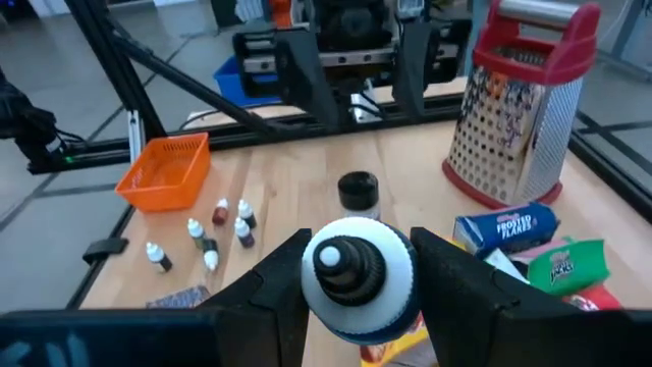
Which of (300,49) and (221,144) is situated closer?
(300,49)

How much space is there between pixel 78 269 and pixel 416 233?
2.009 meters

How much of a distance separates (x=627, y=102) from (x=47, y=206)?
12.581 feet

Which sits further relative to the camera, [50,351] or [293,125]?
[293,125]

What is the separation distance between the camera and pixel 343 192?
0.355 m

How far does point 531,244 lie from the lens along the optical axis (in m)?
0.270

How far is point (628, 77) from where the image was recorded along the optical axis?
2.415 meters

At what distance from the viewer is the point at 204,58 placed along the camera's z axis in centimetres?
353.4

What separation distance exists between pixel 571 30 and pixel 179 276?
522 millimetres

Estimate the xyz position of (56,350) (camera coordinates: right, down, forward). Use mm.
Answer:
(-30, 18, 36)

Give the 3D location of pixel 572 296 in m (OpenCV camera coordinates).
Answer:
(0.168, 0.076, 0.224)

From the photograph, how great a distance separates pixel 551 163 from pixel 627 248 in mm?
125

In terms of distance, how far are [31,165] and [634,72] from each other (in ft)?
11.355

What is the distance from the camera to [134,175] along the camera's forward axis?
0.537 m

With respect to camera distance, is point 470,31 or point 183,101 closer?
point 470,31

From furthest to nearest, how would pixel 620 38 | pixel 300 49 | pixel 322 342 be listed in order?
pixel 620 38, pixel 322 342, pixel 300 49

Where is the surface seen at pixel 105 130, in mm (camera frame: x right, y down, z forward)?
(-1814, -443, 2664)

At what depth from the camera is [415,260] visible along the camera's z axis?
3.62 inches

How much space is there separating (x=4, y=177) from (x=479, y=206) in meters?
3.225

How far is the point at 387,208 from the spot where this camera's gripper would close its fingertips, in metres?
0.380

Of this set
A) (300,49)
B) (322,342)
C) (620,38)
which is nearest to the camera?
(300,49)

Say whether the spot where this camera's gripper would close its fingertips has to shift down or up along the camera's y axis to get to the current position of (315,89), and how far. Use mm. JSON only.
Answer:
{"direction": "up", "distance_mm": 83}

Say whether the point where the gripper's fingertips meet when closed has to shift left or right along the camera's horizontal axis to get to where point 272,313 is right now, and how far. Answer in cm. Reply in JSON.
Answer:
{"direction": "left", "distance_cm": 2.0}

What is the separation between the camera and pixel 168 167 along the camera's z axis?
60.7cm

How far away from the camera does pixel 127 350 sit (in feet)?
0.118

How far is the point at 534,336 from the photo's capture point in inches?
1.95

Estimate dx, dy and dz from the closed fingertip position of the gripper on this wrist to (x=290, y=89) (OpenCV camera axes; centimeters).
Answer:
(-3.8, -9.1, 14.0)
